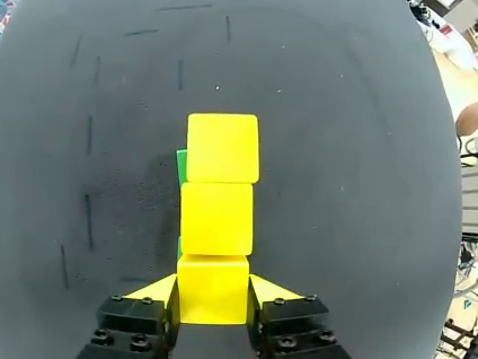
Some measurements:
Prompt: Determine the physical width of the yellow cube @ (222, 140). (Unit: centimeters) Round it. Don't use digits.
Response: three centimetres

